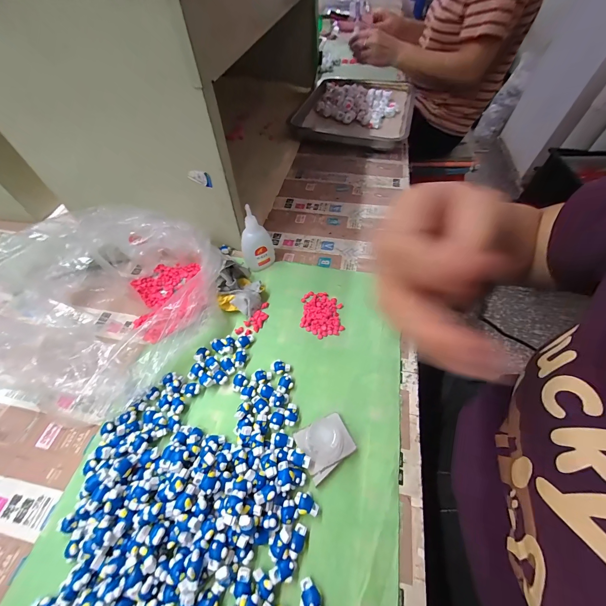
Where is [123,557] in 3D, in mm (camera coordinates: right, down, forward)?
(-140, 198, 213)

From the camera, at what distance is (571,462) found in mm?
152

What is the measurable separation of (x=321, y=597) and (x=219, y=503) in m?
0.103

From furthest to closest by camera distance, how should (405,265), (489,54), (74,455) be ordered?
(489,54)
(74,455)
(405,265)

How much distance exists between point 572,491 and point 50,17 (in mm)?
572

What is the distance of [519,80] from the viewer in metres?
1.063

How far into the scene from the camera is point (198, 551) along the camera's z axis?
0.211 metres

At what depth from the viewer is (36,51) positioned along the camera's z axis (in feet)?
0.988

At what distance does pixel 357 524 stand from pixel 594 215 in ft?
1.050

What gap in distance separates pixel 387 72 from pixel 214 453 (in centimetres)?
82.0

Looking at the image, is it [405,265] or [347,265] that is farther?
[347,265]

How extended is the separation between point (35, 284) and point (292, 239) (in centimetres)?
33.9

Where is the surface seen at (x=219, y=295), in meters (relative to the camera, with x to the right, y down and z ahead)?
(-0.108, -0.010, 0.356)

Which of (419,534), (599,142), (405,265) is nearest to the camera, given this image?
(405,265)

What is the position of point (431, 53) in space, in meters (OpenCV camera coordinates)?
(0.282, -0.549, 0.603)

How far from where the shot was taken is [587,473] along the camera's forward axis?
0.145 m

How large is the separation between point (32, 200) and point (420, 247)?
0.620 metres

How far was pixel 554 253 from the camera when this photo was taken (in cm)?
24.4

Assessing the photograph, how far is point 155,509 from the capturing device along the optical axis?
0.720ft

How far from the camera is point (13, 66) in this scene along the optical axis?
1.010 ft

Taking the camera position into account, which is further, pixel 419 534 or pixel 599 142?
pixel 599 142

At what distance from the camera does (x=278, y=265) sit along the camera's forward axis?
15.95 inches
